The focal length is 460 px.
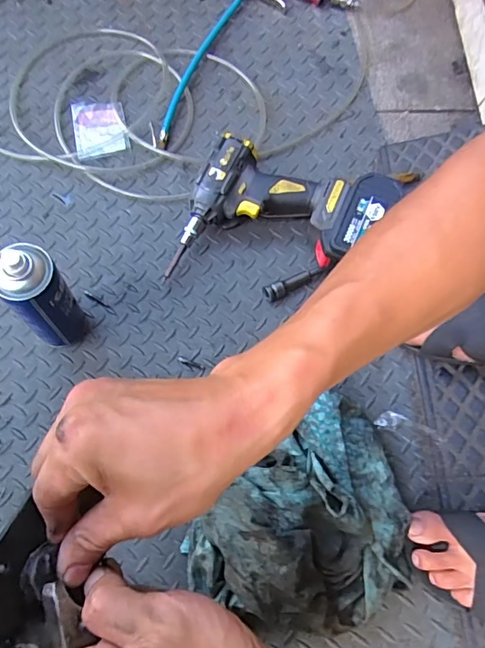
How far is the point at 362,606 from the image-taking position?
518 mm

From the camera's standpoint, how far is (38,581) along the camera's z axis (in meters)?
0.231

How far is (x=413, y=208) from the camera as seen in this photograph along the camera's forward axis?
31.1 centimetres

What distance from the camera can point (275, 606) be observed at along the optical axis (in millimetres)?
473

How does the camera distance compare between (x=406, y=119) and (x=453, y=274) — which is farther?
(x=406, y=119)

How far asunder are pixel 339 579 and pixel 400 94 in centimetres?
74.6

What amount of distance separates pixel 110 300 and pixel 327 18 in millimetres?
644

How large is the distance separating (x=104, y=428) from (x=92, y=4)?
0.876 m

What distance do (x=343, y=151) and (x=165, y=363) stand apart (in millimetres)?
442

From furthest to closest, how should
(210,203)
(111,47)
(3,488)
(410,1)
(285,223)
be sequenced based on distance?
1. (410,1)
2. (111,47)
3. (285,223)
4. (210,203)
5. (3,488)

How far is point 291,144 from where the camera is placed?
0.752 meters

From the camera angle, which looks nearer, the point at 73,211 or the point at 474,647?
the point at 474,647

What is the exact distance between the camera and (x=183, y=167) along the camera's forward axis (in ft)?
2.323

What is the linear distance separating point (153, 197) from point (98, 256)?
0.120m

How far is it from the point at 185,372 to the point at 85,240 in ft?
0.802

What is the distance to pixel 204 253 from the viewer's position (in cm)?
66.7

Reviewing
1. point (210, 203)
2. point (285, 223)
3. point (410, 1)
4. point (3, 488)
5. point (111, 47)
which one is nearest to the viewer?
point (3, 488)

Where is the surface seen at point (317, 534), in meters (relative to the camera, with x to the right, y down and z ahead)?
(0.082, 0.235, 0.519)

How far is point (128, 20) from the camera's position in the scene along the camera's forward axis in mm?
810

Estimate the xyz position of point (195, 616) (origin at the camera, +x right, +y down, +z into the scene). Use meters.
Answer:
(-0.024, 0.144, 0.222)

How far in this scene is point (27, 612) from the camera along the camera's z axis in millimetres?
236

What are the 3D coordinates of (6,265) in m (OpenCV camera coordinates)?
(-0.228, -0.056, 0.429)

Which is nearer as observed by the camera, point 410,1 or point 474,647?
point 474,647
